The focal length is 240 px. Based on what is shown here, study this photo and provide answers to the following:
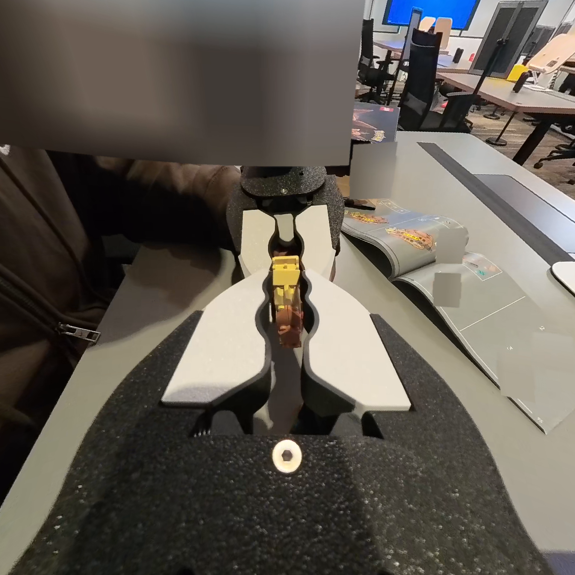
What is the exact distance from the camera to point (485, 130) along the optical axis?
3494 millimetres

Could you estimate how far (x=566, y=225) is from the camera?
40.5 cm

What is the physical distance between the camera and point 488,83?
2.086m

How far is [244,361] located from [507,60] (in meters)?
2.336

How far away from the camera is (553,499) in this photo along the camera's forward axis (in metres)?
0.172

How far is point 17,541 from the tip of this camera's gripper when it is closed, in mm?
233

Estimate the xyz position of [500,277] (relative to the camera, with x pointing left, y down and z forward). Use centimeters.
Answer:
(-25.8, -1.3, 29.3)

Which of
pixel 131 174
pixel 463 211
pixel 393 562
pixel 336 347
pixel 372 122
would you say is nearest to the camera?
pixel 393 562

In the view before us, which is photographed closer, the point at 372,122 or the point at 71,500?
the point at 71,500

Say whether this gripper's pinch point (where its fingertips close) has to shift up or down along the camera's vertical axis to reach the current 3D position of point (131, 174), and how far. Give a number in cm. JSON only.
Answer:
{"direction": "up", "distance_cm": 13.1}

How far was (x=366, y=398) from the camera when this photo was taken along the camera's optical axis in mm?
66

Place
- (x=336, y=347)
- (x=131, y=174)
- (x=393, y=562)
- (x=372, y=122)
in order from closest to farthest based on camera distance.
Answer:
(x=393, y=562) → (x=336, y=347) → (x=131, y=174) → (x=372, y=122)

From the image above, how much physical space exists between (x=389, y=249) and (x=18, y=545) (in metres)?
0.383

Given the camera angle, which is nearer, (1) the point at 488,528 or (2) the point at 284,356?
(1) the point at 488,528

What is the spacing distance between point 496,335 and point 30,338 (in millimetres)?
428

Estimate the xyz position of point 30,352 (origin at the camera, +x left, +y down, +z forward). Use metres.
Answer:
(0.204, 0.051, 0.191)

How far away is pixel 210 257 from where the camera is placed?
32.2 centimetres

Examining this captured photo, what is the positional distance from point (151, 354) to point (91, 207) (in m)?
0.330

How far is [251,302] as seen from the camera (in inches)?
3.93

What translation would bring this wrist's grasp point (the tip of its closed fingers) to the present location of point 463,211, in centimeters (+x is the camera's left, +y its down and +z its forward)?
(-30.8, -12.4, 27.7)

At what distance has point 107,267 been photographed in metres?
0.322

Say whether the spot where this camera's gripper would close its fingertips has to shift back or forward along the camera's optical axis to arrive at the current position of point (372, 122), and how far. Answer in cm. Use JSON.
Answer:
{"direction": "forward", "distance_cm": 34.2}

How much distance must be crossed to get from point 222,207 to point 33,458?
0.269 m

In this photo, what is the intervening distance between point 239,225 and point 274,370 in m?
0.133

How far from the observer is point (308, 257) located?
176 millimetres

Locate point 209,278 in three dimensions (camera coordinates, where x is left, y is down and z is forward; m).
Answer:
(0.096, -0.011, 0.296)

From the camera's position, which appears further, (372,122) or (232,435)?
(372,122)
